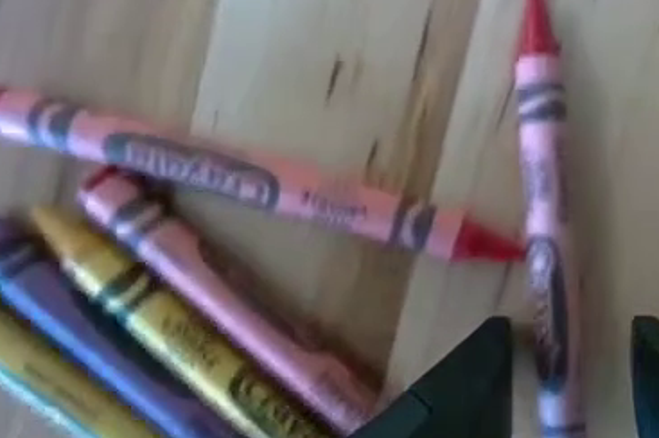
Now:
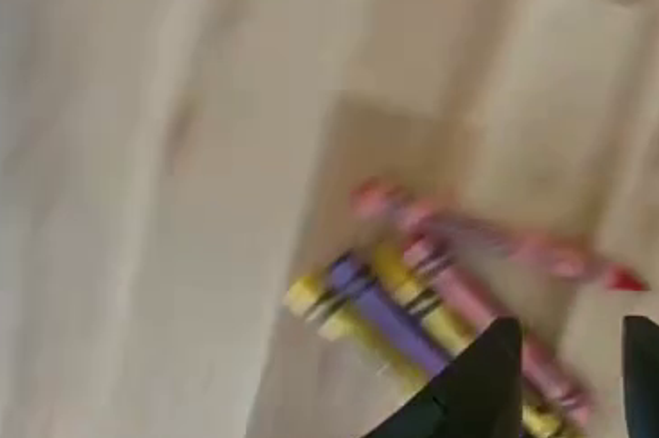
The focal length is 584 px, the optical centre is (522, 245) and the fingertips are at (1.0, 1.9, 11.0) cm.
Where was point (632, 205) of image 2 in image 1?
[489, 116]
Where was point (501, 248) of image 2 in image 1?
[262, 194]
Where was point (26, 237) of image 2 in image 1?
out of view
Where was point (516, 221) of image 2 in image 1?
[287, 151]
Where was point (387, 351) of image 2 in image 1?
[69, 378]
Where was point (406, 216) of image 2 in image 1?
[74, 141]
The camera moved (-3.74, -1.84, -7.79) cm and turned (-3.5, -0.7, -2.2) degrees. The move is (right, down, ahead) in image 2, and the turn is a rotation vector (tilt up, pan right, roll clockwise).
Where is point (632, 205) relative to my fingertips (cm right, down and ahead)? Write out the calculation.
Match in image 1: (489, 116)
Lens distortion: small
Corrected for the turn = (489, 116) rotated by (3.5, 0.7, 2.2) degrees = (501, 77)
Parallax in x = 501 - 632 = -131 px
Pixels from centre = 501 - 522 = -21 px
Depth = (focal length * move right - pixels from centre * move ahead) / parallax = (584 * (-3.74) - (-21) * (-7.79)) / (-131) = (-2184.16 - 163.59) / (-131) = -2347.75 / (-131) = 17.9 cm
Right of the camera = (x - centre x) * depth / focal length = (632 - 522) * 17.9 / 584 = 3.4 cm
Down from the camera = (y - centre y) * depth / focal length = (205 - 245) * 17.9 / 584 = -1.2 cm
Offset = (right, down, depth) - fingertips = (3.4, -1.2, 17.9) - (1.0, 1.9, 11.0) = (2.4, -3.1, 6.9) cm
Would the fingertips close on that exact spot? no
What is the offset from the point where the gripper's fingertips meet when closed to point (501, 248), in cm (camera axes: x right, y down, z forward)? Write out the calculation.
Match in image 1: (262, 194)
Lens distortion: small
Corrected for the turn = (262, 194) rotated by (3.5, 0.7, 2.2) degrees = (271, 148)
Parallax in x = 271 - 501 = -230 px
Pixels from centre = 271 - 522 = -251 px
Depth = (focal length * move right - pixels from centre * move ahead) / parallax = (584 * (-3.74) - (-251) * (-7.79)) / (-230) = (-2184.16 - 1955.29) / (-230) = -4139.45 / (-230) = 18.0 cm
Right of the camera = (x - centre x) * depth / focal length = (501 - 522) * 18.0 / 584 = -0.6 cm
Down from the camera = (y - centre y) * depth / focal length = (248 - 245) * 18.0 / 584 = 0.1 cm
Offset = (right, down, depth) - fingertips = (-0.6, 0.1, 18.0) - (1.0, 1.9, 11.0) = (-1.6, -1.8, 7.0) cm
Would the fingertips close on that exact spot? no
